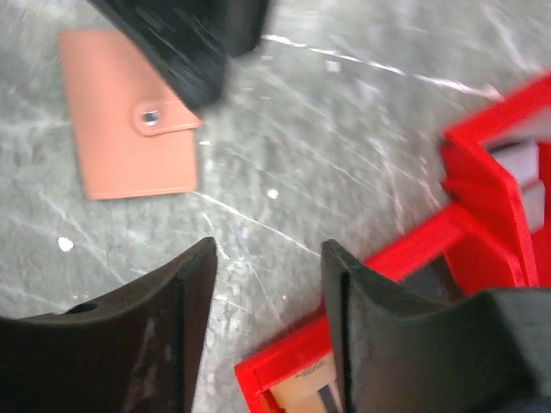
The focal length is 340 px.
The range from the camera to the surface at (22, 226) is 9.3 inches.
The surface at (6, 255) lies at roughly 9.3 inches from the camera.
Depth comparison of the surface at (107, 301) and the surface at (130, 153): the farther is the surface at (130, 153).
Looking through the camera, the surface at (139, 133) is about 8.8 inches away.
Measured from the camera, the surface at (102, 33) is 8.1 inches away.
